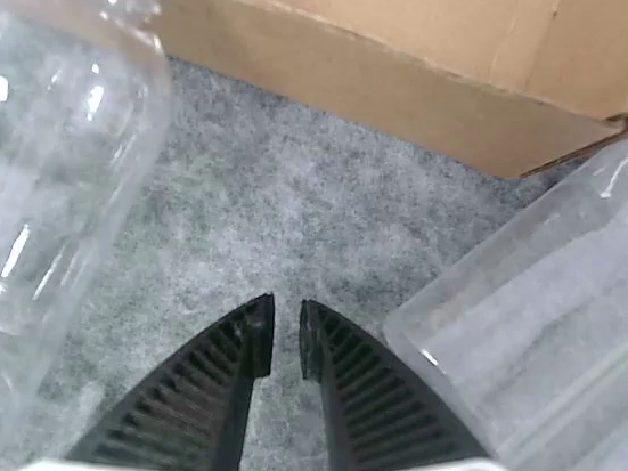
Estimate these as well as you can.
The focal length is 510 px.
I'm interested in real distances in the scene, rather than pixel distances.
(1) The spot at (x=441, y=222) to the spot at (x=197, y=404), how far?
Solution: ~8.4 centimetres.
(2) Tell me if the spot at (x=70, y=115) is farther away than the spot at (x=206, y=359). (yes/no)
Solution: Yes.
(3) Could you estimate how far the spot at (x=441, y=222) is from the camera?
Solution: ~14.4 centimetres.
